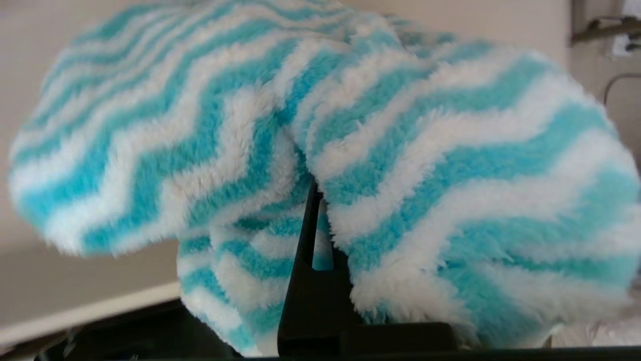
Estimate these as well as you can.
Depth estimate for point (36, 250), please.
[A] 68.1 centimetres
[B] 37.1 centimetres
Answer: B
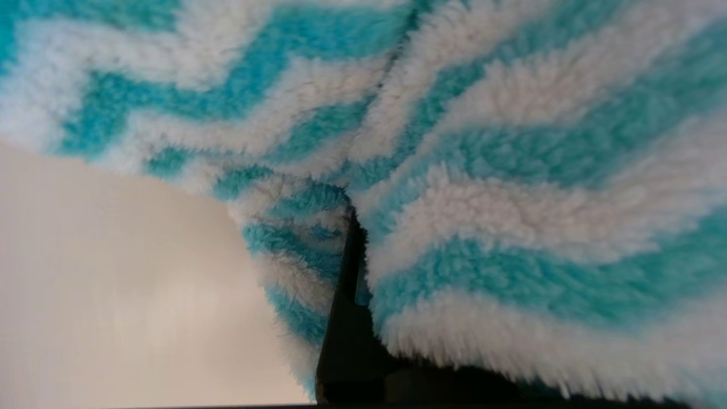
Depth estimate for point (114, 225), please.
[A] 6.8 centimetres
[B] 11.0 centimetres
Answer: B
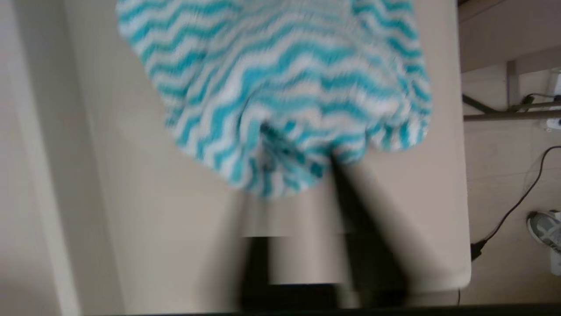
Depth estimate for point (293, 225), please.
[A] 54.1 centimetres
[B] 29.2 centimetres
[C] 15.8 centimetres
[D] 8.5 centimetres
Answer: B
